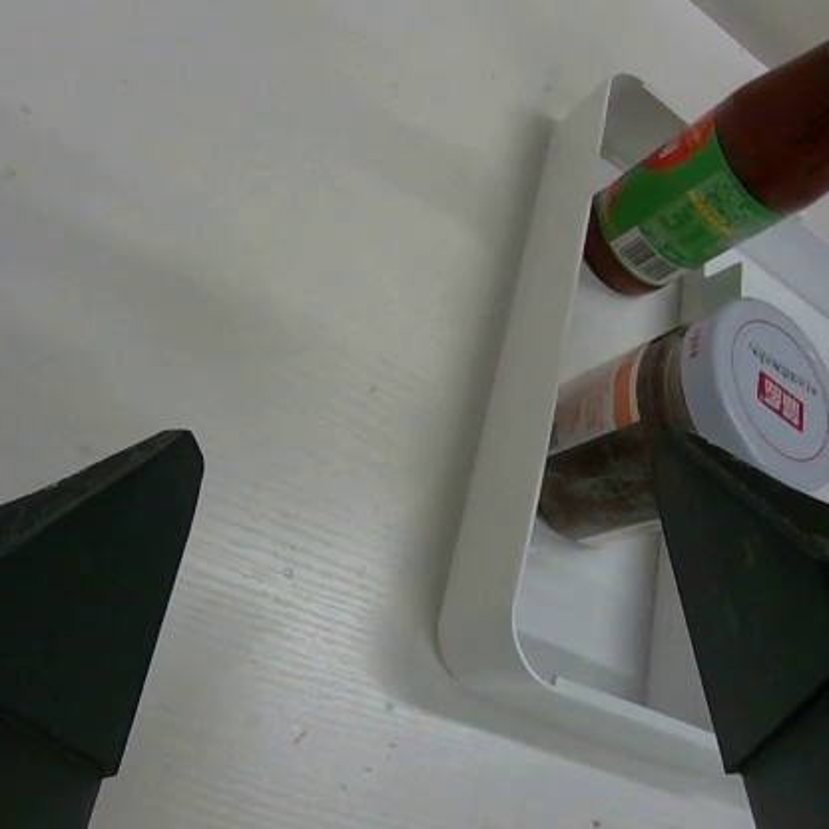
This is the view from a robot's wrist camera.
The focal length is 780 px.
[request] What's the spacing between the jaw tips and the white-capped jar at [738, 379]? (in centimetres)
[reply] 11.4
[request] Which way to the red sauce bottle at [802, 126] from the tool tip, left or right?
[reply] right
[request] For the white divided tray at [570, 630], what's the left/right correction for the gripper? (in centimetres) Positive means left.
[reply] -4.9
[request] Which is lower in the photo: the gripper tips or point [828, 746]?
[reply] point [828, 746]
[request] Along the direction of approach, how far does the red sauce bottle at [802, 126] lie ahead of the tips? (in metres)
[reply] 0.151
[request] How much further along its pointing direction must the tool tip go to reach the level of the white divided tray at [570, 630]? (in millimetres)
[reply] 20
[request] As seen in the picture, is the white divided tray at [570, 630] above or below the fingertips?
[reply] below
